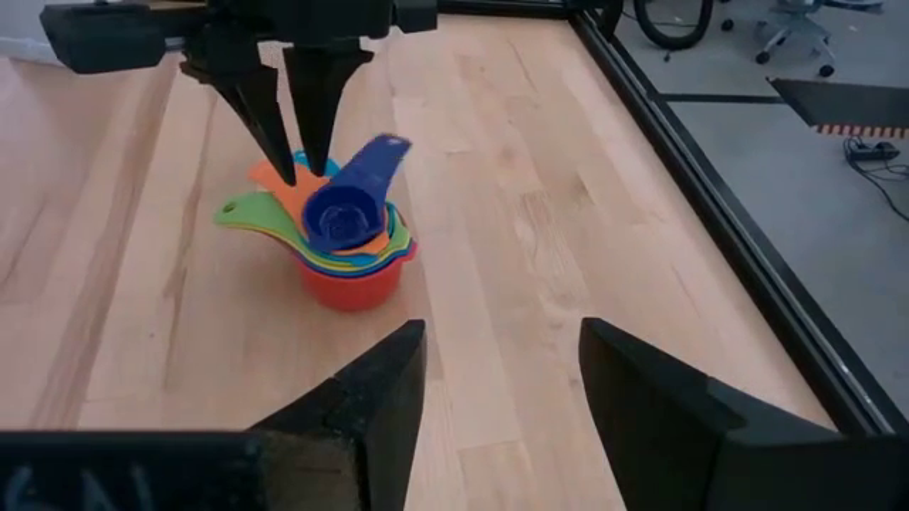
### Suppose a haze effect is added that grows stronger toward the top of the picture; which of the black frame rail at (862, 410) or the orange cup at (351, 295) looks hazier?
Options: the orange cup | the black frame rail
the orange cup

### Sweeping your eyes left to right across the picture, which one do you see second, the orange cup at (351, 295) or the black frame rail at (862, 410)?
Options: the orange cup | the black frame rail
the black frame rail

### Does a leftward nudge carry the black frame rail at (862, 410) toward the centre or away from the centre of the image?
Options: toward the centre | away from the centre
toward the centre

